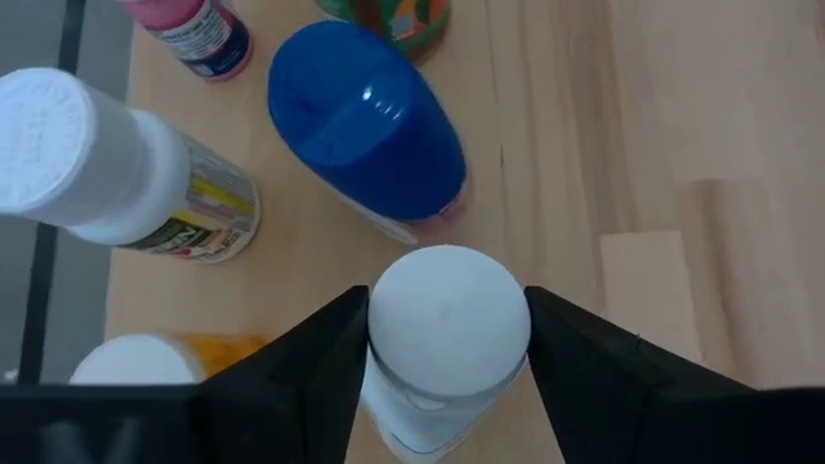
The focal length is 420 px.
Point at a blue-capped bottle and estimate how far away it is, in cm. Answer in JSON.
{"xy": [359, 117], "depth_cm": 10.5}
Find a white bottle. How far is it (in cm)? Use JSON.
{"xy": [107, 175], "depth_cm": 12.3}
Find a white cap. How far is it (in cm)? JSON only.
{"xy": [447, 315], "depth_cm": 9.7}
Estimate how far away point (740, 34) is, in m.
0.235
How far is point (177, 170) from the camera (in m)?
0.145
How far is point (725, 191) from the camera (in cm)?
22.1
